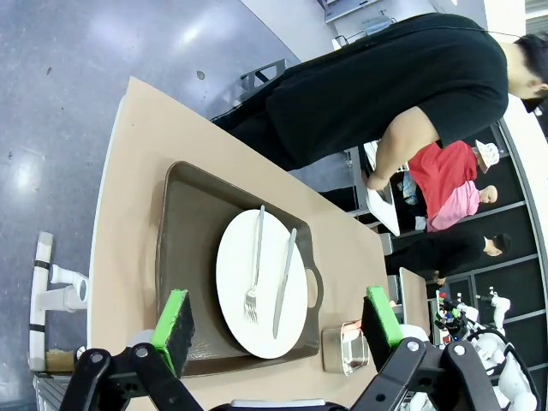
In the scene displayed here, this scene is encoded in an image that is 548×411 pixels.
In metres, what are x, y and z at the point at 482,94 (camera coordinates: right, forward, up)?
(0.502, 0.593, 0.278)

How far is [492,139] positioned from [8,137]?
4.686 meters

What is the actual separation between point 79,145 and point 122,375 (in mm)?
1330

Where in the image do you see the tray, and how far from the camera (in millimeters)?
(185, 223), 430 millimeters

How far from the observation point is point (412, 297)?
2121 millimetres

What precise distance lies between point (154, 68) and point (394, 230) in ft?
5.360

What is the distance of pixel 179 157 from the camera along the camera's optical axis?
455 mm

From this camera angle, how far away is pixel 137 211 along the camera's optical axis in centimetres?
37.2

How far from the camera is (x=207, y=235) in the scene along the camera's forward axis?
1.513 ft

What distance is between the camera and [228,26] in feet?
7.769

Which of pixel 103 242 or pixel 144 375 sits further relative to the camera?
pixel 103 242

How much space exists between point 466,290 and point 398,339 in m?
4.196

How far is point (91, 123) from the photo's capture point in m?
1.186

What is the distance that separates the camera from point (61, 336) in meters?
0.883

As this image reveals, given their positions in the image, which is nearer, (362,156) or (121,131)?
(121,131)

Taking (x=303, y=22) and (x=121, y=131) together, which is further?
(x=303, y=22)

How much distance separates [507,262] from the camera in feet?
10.129

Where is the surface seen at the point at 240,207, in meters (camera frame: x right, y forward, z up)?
(-0.058, 0.538, 0.004)
